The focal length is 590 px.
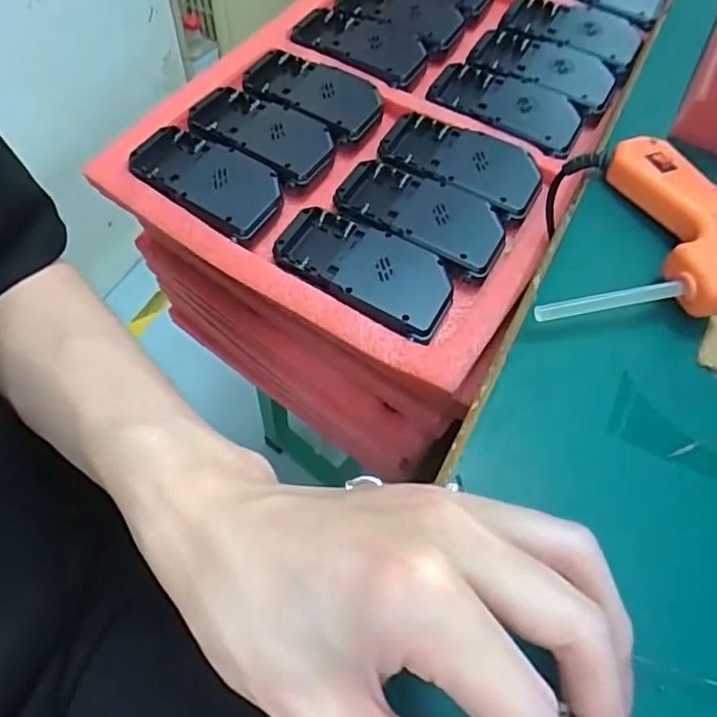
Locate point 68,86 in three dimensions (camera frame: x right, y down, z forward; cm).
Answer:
(-55.5, -51.9, 106.4)

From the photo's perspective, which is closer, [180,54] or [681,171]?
[681,171]

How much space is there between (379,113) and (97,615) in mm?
387

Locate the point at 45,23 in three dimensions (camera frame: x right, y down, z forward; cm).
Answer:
(-55.8, -59.9, 98.4)

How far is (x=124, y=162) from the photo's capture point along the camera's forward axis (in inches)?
15.97

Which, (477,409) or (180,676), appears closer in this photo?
(477,409)

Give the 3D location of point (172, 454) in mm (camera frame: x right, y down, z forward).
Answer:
(-69, 35, 218)

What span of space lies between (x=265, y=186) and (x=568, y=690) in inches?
12.69

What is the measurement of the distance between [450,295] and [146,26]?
2.813 feet

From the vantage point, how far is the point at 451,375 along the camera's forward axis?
338mm

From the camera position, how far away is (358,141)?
434mm

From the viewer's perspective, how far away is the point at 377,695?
0.173 m

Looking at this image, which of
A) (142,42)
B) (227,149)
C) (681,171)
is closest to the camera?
(681,171)

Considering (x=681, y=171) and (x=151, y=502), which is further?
(x=681, y=171)

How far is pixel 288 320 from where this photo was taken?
0.428 m

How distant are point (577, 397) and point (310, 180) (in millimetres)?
239

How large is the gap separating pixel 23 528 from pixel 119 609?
0.243 feet

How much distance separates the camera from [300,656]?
16.6cm

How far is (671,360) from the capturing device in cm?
28.7

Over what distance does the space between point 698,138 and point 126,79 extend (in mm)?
1002

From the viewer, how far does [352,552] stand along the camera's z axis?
0.542ft

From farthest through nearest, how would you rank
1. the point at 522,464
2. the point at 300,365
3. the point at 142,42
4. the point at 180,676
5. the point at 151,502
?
the point at 142,42
the point at 300,365
the point at 180,676
the point at 522,464
the point at 151,502

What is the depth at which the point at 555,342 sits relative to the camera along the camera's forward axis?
287mm
